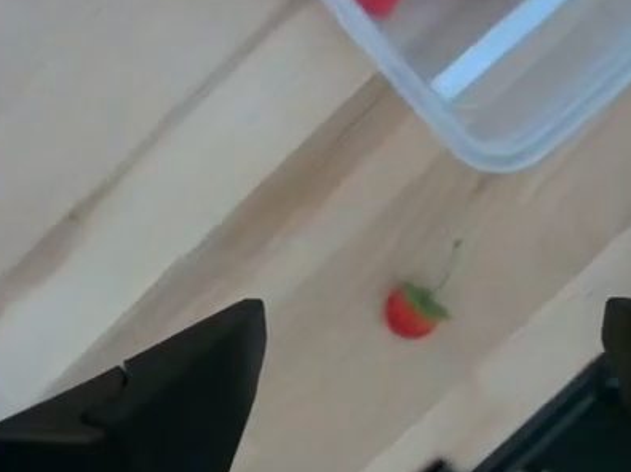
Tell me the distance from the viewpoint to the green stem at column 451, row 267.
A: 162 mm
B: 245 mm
B: 245 mm

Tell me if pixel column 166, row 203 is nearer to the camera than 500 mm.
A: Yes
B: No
A: Yes

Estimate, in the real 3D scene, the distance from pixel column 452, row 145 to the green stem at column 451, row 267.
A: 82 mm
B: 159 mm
A: 82 mm

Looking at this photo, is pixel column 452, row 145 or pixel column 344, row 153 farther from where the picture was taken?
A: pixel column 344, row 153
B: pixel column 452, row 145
A: pixel column 344, row 153

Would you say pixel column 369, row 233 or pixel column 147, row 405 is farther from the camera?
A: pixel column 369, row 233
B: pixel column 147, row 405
A: pixel column 369, row 233

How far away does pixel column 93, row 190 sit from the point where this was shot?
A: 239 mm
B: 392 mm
A: 239 mm

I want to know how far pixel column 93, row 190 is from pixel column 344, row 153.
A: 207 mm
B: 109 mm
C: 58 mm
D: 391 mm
B: 109 mm

